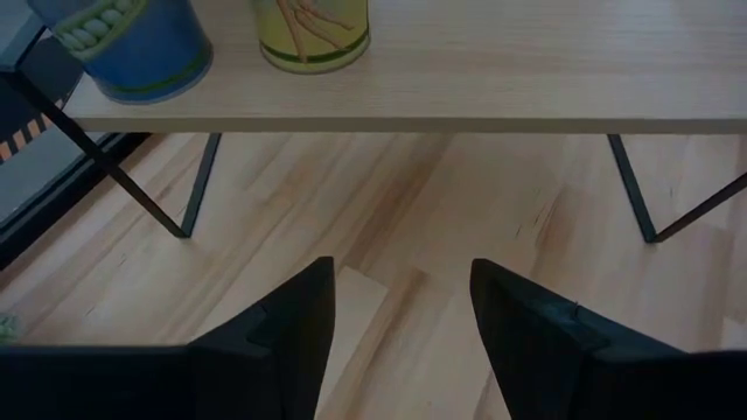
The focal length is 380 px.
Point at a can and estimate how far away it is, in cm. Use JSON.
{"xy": [312, 30], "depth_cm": 19.2}
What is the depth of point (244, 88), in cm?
20.9
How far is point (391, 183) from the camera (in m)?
0.351
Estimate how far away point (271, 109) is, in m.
0.201
